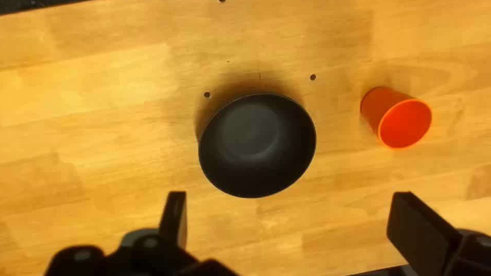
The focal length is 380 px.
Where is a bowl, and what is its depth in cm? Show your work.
Pixel: (258, 146)
Edge pixels: (198, 145), (315, 145)
Apparent size = 315 − 198 = 117 px
Real size ≈ 17.4 cm
Distance from the camera = focal length × real size / apparent size = 380 × 17.4 / 117 = 56.5 cm
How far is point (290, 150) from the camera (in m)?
0.60
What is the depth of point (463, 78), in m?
0.59
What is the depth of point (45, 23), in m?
0.50
